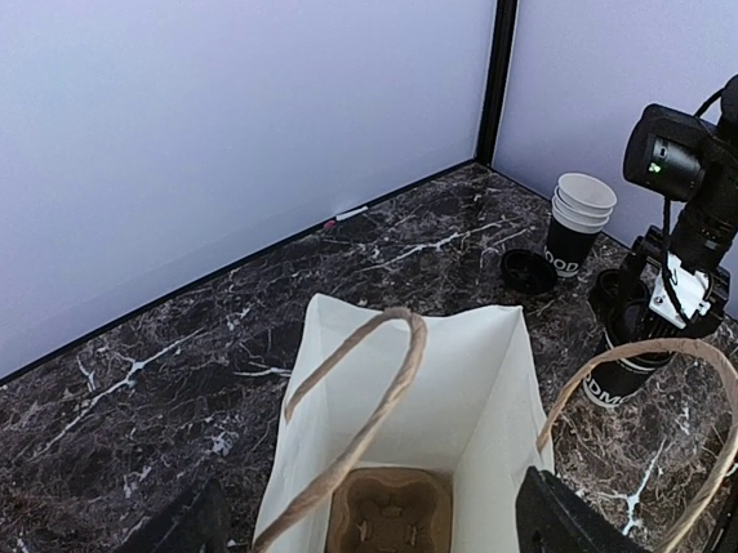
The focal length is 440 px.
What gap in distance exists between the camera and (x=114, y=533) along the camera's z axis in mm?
343

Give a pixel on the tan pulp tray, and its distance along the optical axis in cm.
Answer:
(388, 523), 36.7 cm

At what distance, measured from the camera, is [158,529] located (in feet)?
0.223

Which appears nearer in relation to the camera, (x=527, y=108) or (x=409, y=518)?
(x=409, y=518)

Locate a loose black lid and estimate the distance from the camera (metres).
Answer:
(527, 270), 0.639 metres

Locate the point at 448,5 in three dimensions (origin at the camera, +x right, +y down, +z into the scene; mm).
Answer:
(140, -471, 665)

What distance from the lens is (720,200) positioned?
0.283 m

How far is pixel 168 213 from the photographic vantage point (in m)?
0.554

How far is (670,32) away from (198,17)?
706 millimetres

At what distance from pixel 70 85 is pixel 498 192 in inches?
28.63

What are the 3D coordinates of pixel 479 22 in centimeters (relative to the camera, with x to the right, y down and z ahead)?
(21.3, -48.5, 73.5)

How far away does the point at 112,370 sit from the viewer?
49.2cm

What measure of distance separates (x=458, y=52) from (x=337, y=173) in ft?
1.091

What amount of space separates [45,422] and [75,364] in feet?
0.305

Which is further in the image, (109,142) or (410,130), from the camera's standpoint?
(410,130)

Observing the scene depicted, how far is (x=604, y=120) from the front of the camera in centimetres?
70.4

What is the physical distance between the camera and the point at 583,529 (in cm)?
6.6

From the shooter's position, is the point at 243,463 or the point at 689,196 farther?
the point at 243,463

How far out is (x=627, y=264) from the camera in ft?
1.236
